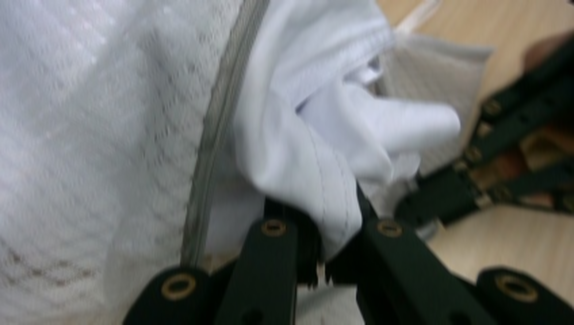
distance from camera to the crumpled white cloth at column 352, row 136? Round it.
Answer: 10 cm.
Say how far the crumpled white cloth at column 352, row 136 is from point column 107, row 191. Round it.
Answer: 8 cm.
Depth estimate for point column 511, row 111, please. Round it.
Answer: 13 cm.
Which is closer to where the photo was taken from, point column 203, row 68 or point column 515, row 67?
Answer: Point column 203, row 68.
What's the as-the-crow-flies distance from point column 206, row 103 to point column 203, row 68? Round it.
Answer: 1 cm.
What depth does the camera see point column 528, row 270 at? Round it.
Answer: 16 cm.
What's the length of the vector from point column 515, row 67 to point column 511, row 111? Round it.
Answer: 14 cm.
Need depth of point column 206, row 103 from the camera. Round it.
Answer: 8 cm.
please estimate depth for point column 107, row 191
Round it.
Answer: 10 cm.
